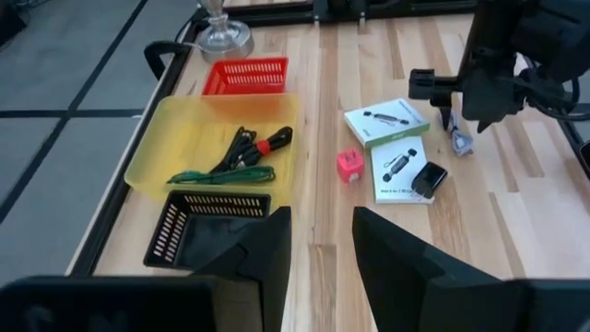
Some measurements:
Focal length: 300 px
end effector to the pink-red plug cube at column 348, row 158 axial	33.3 centimetres
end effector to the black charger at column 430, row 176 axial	28.6 centimetres
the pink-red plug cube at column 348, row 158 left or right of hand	right
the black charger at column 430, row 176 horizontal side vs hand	right
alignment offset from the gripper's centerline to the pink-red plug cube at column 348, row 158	right 6.7 centimetres and down 8.4 centimetres
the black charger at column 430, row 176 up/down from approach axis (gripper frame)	down 9.5 centimetres
